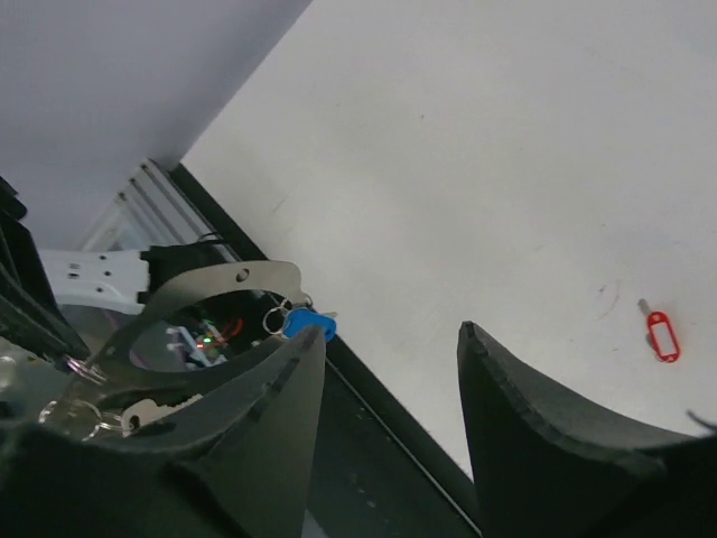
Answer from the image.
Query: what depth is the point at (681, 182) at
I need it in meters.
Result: Somewhere near 0.465 m.
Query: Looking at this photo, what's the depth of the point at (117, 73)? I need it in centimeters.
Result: 70.1 cm or so.
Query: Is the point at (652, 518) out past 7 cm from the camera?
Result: no
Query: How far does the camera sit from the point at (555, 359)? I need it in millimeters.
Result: Close to 477 mm.
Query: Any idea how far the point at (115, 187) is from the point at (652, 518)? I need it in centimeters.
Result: Approximately 89.5 cm.
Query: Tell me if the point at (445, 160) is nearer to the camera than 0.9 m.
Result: yes
